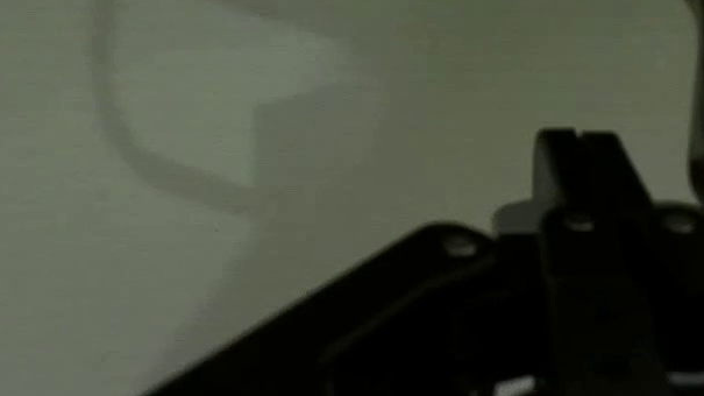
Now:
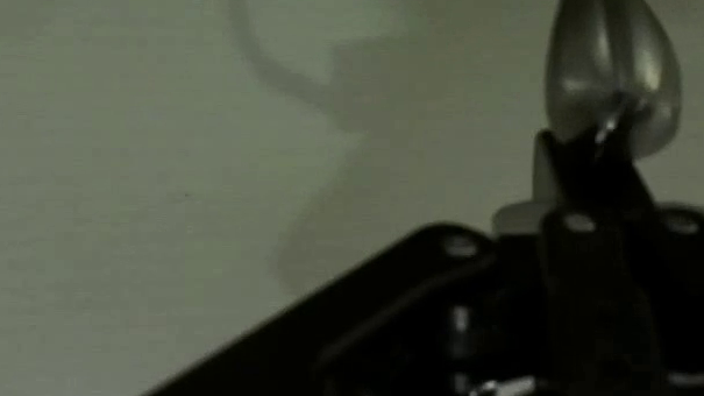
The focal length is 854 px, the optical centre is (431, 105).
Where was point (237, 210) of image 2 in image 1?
[270, 249]
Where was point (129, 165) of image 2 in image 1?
[146, 200]
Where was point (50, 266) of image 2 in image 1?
[52, 319]
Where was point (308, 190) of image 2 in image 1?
[348, 226]
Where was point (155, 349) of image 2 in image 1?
out of view
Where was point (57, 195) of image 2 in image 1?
[61, 235]
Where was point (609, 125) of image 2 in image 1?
moved
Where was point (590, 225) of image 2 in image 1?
on the gripper
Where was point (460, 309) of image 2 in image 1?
on the gripper
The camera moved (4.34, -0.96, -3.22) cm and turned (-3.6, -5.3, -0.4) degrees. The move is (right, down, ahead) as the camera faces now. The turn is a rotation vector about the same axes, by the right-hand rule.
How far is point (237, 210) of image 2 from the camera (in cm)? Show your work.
Match in image 1: (270, 249)
Lens distortion: small
With the camera's turn undone = (270, 249) rotated by (3.6, 5.3, 0.4) degrees = (351, 192)
Disparity in x = 351 − 237 = 114 px
Pixels from centre = 351 − 431 = -80 px
Depth = (focal length × move right − pixels from centre × move ahead) / disparity = (854 × 4.34 − (-80) × (-3.22)) / 114 = (3706.36 − 257.6) / 114 = 3448.76 / 114 = 30.3 cm
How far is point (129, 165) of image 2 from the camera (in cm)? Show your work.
Match in image 1: (146, 200)
Lens distortion: small
With the camera's turn undone = (146, 200) rotated by (3.6, 5.3, 0.4) degrees = (232, 143)
Disparity in x = 232 − 129 = 103 px
Pixels from centre = 232 − 431 = -199 px
Depth = (focal length × move right − pixels from centre × move ahead) / disparity = (854 × 4.34 − (-199) × (-3.22)) / 103 = (3706.36 − 640.78) / 103 = 3065.58 / 103 = 29.8 cm
